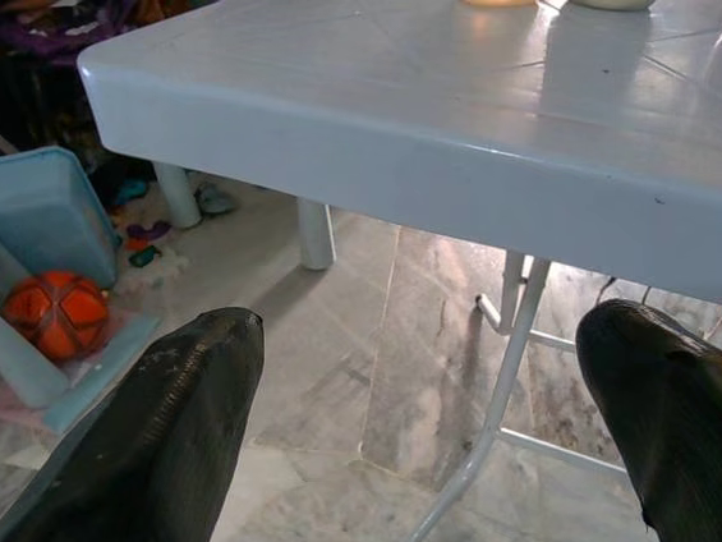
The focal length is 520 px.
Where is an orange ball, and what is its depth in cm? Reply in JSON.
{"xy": [58, 307], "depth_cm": 98.8}
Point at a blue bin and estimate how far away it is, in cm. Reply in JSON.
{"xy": [46, 182], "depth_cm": 105.4}
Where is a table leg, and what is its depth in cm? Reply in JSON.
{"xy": [460, 480], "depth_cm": 82.1}
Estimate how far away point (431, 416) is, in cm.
99.5
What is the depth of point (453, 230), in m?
0.21
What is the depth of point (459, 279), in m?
1.26
